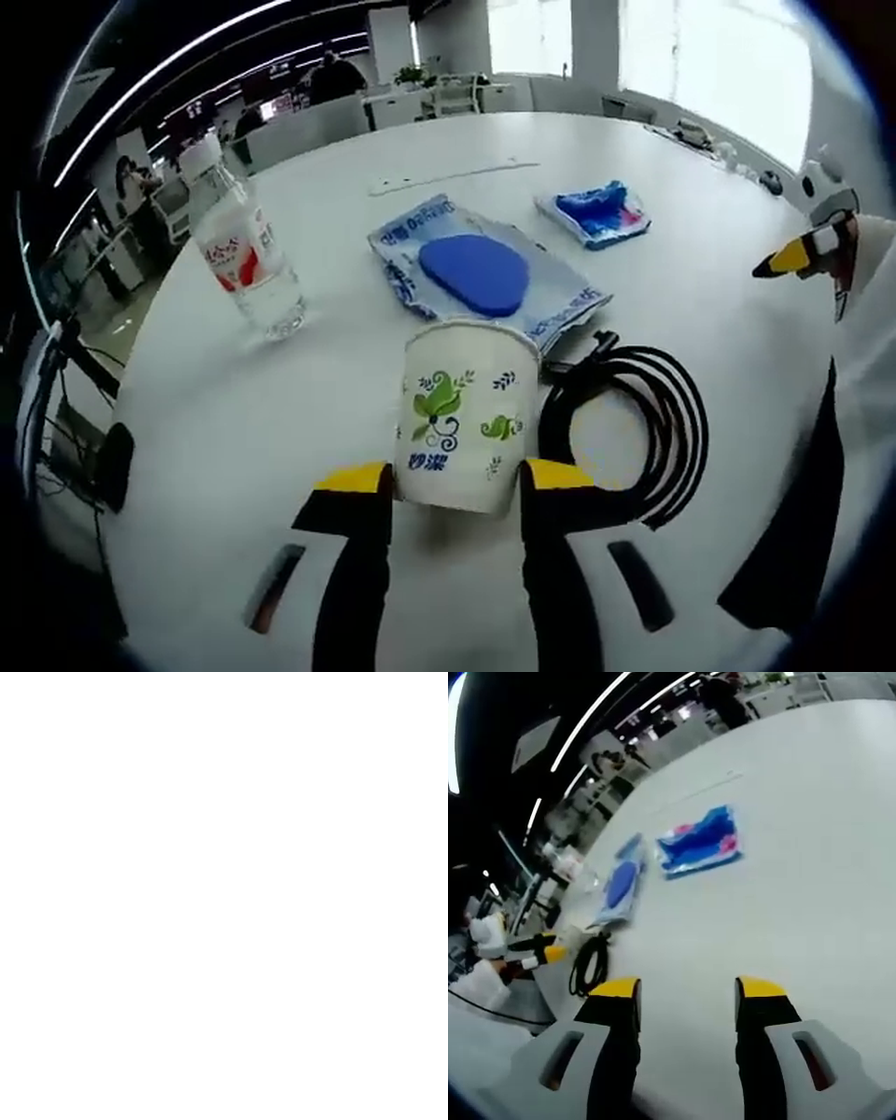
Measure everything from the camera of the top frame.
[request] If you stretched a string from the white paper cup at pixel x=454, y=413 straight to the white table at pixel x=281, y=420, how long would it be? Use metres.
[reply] 0.149 metres
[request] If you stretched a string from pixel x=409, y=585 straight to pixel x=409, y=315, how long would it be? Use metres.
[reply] 0.190 metres
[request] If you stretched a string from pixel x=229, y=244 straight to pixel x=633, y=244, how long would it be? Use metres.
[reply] 0.379 metres
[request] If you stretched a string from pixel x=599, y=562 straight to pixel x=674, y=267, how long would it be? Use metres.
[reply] 0.318 metres
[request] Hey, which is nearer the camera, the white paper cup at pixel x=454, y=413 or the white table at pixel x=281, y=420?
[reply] The white paper cup
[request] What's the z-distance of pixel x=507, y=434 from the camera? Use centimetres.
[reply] 10.6 centimetres
